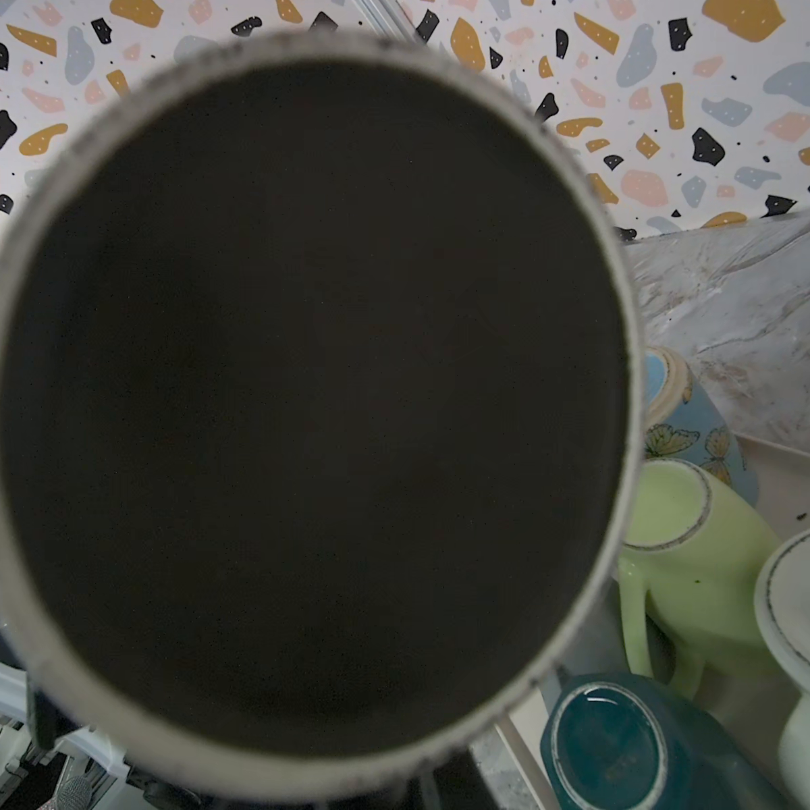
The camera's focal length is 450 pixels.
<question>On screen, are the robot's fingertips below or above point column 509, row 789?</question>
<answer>above</answer>
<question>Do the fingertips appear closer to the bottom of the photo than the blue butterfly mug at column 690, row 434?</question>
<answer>yes</answer>
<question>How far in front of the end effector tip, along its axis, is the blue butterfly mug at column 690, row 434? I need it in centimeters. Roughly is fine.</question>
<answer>18 centimetres</answer>
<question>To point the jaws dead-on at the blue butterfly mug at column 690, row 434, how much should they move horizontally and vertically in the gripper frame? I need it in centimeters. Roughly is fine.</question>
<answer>20 centimetres right and 5 centimetres down</answer>
